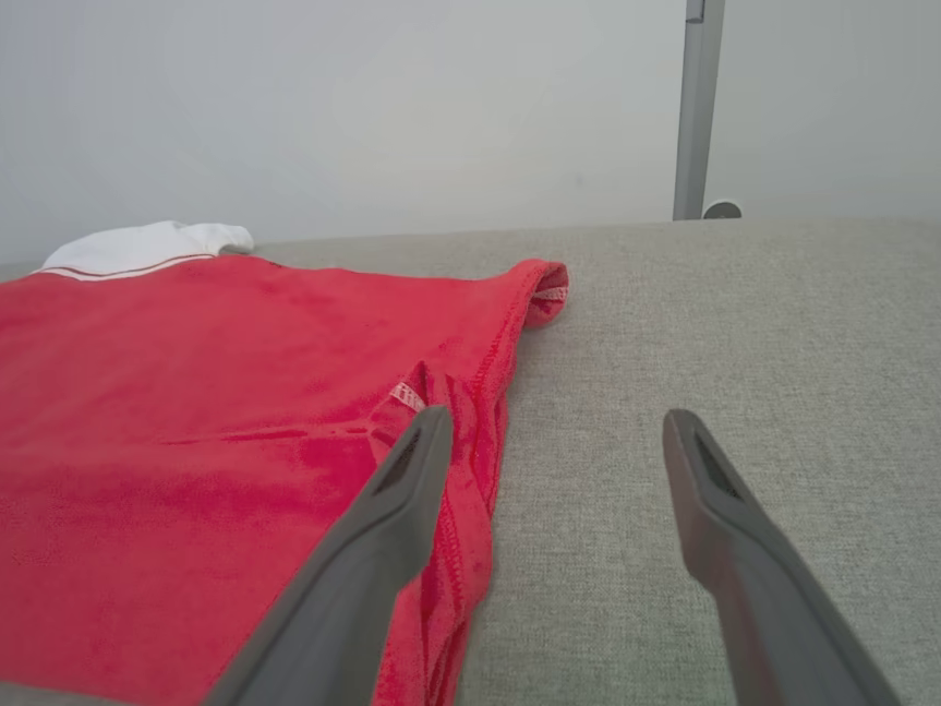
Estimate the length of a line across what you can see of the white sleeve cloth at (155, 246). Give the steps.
Physical size ≈ 14.8 cm
Endpoints: (44, 265), (248, 232)
Size in pixels = √((248 - 44)² + (265 - 232)²) = 207 px
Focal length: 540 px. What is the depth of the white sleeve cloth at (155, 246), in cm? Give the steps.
Distance = focal length × physical size / size in pixels = 540 × 14.8 / 207 = 38.6 cm
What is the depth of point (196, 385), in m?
0.25
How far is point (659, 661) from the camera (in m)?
0.16
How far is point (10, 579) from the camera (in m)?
0.17
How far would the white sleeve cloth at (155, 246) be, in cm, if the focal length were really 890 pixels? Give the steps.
Distance = focal length × physical size / size in pixels = 890 × 14.8 / 207 = 63.6 cm
